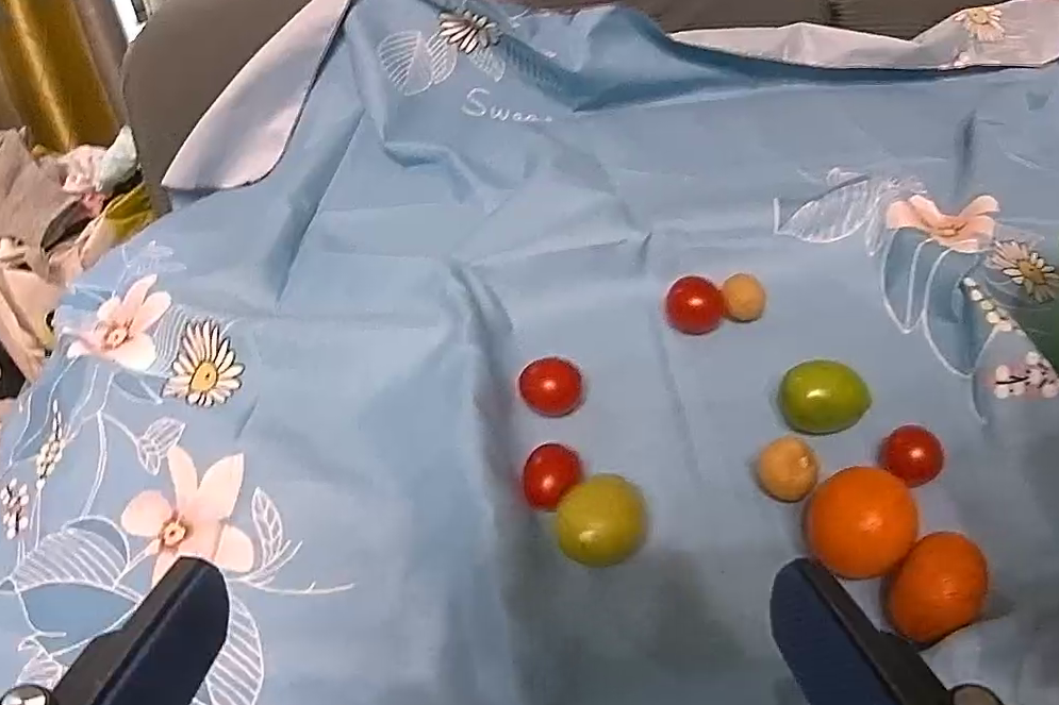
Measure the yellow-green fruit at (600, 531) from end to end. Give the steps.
Physical size ~ 3.5 cm
Edge pixels: (600, 475), (600, 566)
Size in pixels = 566 - 475 = 91 px
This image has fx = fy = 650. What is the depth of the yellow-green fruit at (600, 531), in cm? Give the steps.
Depth = focal length * physical size / size in pixels = 650 * 3.5 / 91 = 25.0 cm
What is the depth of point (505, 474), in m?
0.267
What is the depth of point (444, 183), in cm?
48.6
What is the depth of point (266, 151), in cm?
58.1
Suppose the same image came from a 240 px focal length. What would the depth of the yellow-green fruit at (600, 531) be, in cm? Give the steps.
Depth = focal length * physical size / size in pixels = 240 * 3.5 / 91 = 9.2 cm
